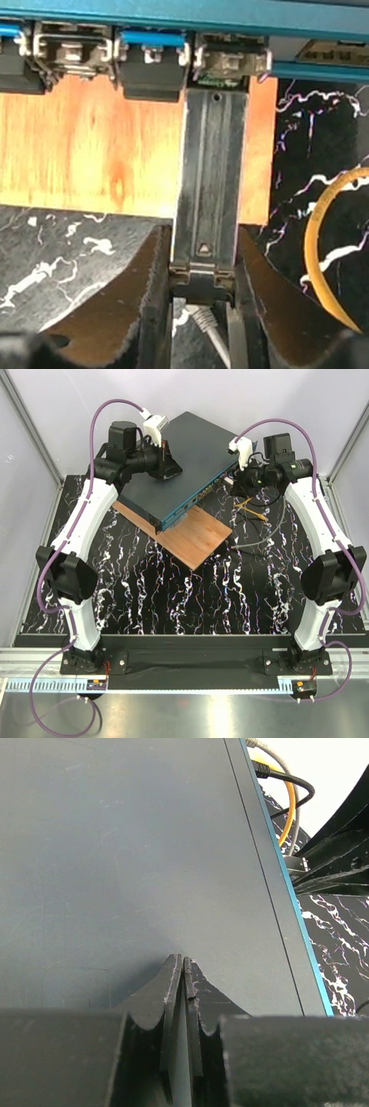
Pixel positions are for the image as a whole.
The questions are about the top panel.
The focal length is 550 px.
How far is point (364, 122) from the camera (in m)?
0.407
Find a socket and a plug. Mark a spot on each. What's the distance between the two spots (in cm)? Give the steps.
Socket: pixel (229, 59), depth ~ 10.1 cm
Plug: pixel (213, 177), depth ~ 11.6 cm
Difference in the image plane ~ 2.2 cm
Depth difference = 11.6 - 10.1 = 1.5 cm
Distance = sqrt(difference in the image plane**2 + depth difference**2) = sqrt(2.2**2 + 1.5**2) = 2.7 cm
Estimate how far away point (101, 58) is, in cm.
10.0
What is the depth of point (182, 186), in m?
0.116
